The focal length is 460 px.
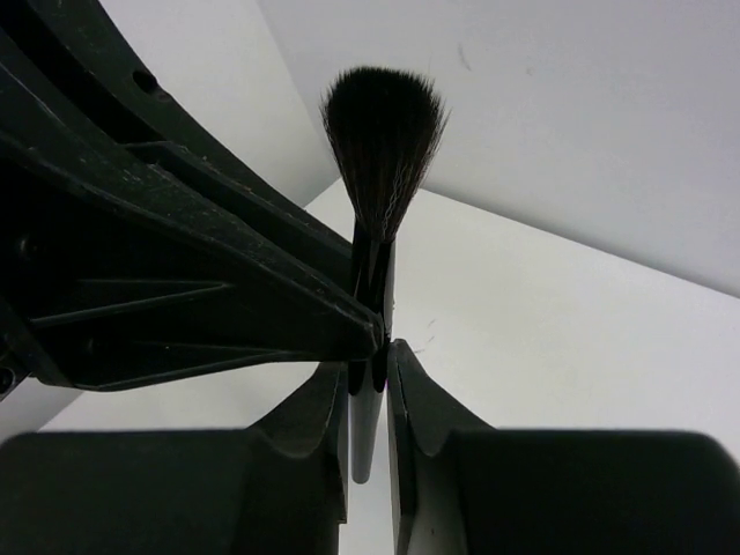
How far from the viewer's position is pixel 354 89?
0.083m

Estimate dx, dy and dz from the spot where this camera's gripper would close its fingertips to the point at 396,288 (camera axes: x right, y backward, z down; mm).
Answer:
(24, -403, -15)

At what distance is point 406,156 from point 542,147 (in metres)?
0.432

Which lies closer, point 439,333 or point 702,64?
point 702,64

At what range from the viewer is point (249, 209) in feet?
0.347

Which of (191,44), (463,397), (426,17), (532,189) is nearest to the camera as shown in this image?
(463,397)

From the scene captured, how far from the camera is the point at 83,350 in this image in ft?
0.368

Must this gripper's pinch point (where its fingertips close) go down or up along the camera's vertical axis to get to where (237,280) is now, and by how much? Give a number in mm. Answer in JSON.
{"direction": "up", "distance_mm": 22}

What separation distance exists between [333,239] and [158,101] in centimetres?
5.2

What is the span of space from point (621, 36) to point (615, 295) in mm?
231

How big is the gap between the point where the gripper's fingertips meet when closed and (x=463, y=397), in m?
0.305

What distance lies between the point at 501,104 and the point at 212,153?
1.409 feet

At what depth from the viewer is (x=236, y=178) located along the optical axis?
0.352 feet

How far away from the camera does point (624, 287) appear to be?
1.472 feet

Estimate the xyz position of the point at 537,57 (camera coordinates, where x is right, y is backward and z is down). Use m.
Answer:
(0.142, -0.404, -0.202)

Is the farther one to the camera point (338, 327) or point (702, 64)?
point (702, 64)

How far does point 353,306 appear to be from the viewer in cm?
10.8

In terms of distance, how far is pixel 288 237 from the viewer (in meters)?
0.109

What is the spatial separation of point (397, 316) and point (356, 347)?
0.411m

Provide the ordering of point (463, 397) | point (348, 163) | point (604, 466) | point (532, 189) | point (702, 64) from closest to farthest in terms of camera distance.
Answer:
point (604, 466) → point (348, 163) → point (702, 64) → point (463, 397) → point (532, 189)

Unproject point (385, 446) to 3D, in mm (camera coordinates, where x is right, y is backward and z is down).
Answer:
(7, -422, 152)

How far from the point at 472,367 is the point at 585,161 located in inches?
9.04

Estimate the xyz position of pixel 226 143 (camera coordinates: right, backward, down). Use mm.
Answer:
(-243, -722, -222)

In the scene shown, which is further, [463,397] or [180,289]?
[463,397]

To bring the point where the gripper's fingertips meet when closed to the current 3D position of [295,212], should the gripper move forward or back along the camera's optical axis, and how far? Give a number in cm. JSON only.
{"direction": "back", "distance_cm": 3.5}

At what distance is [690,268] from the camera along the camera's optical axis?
432 millimetres

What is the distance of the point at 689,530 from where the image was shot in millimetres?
30
